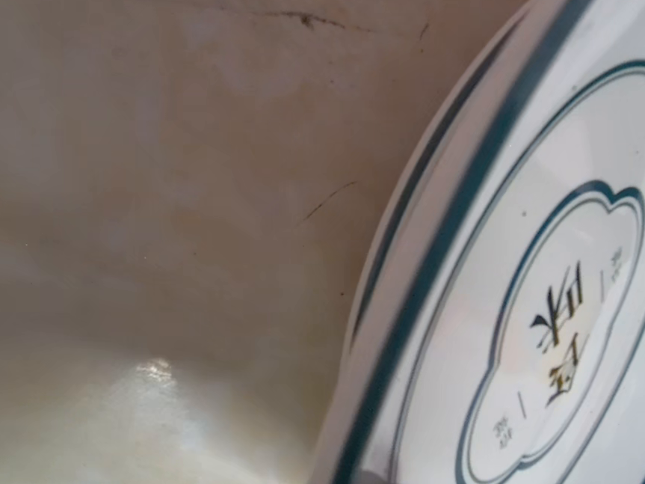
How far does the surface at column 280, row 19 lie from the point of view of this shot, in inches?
It's roughly 4.0 inches from the lens.
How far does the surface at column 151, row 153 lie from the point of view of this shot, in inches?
It's roughly 3.9 inches from the lens.
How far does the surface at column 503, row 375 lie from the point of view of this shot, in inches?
It's roughly 4.8 inches from the lens.
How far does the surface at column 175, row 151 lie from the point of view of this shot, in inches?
It's roughly 4.0 inches from the lens.
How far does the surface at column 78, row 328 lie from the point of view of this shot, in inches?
It's roughly 4.1 inches from the lens.
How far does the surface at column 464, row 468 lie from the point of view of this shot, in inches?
It's roughly 4.7 inches from the lens.
